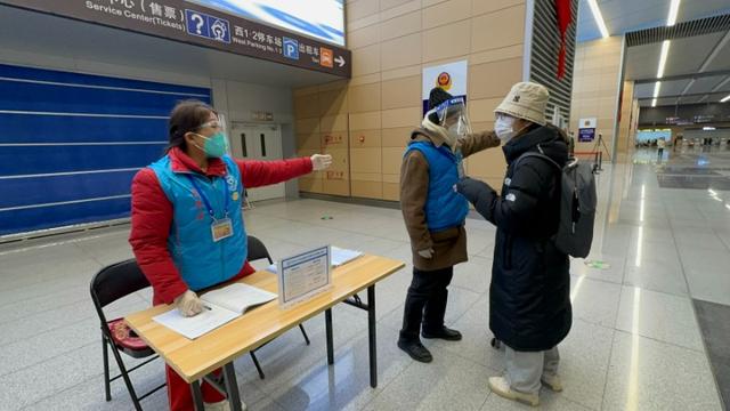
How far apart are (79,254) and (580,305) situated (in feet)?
18.1

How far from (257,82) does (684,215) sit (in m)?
8.13

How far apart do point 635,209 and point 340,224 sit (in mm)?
5134

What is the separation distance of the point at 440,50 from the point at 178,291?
18.0 feet

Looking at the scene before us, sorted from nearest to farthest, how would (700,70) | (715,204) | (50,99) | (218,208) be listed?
(218,208) < (50,99) < (715,204) < (700,70)

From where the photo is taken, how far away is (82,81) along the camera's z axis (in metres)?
4.99

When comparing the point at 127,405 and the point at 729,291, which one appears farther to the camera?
the point at 729,291

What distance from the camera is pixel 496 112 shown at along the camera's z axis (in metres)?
1.52

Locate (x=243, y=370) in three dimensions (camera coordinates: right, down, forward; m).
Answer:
(-0.71, 0.96, 1.94)

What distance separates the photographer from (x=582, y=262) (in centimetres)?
342

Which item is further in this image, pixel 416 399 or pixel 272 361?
pixel 272 361

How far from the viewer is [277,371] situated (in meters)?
1.92

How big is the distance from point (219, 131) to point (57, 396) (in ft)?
5.58

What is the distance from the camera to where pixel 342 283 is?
1424 mm

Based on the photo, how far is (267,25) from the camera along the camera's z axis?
512 cm

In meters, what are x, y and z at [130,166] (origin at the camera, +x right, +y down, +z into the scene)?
(-3.99, -0.67, 5.63)

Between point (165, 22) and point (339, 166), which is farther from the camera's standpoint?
point (339, 166)

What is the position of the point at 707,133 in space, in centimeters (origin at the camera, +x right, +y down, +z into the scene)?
(3550, -750, 3428)

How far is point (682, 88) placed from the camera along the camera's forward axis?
71.8 feet

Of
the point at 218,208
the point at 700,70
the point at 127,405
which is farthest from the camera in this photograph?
the point at 700,70

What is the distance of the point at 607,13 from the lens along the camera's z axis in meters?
9.18

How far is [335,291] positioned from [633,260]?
11.7 feet

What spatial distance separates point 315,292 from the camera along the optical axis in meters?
1.32
